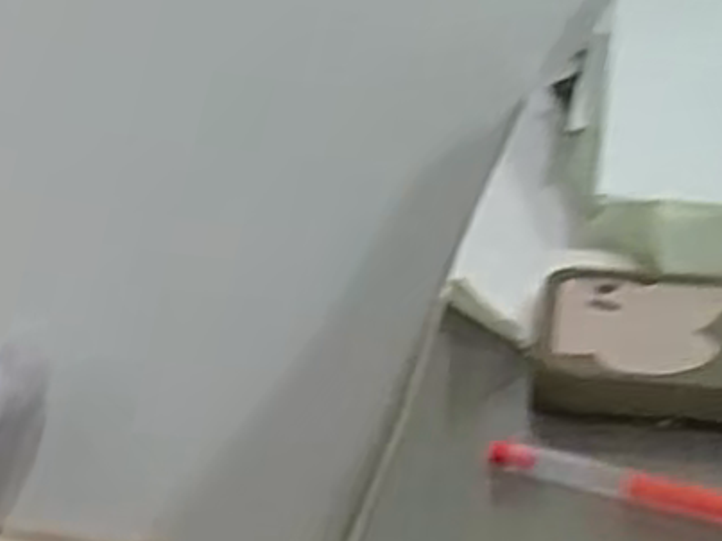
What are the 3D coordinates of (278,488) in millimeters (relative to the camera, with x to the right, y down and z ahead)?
(-49, 130, 811)

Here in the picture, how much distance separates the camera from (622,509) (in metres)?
0.363

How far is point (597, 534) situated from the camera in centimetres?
36.4

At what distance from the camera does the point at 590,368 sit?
0.411 meters

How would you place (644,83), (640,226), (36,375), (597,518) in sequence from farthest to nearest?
(36,375) > (644,83) > (640,226) > (597,518)

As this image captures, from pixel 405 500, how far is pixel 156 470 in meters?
0.468

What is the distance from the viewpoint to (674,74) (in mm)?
586

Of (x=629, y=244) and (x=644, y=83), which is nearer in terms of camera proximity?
(x=629, y=244)

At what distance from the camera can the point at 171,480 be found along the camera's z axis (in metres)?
0.832

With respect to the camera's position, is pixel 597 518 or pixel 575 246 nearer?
pixel 597 518

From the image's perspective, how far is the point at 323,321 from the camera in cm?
73.8

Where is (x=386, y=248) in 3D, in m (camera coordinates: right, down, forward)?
(0.013, -0.011, 0.694)

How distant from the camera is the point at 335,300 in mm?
732

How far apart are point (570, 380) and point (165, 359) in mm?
413

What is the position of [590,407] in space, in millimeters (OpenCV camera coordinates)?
(69, 41, 406)

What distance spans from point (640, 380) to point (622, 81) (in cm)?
22.1

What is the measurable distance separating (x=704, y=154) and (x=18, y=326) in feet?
1.297

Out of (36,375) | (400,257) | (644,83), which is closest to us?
(644,83)

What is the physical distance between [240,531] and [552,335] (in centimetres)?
44.6

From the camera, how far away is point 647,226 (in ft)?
1.611

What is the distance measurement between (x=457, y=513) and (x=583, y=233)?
169 mm

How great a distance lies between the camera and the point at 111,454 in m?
0.828

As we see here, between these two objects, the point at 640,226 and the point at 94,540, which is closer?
the point at 640,226
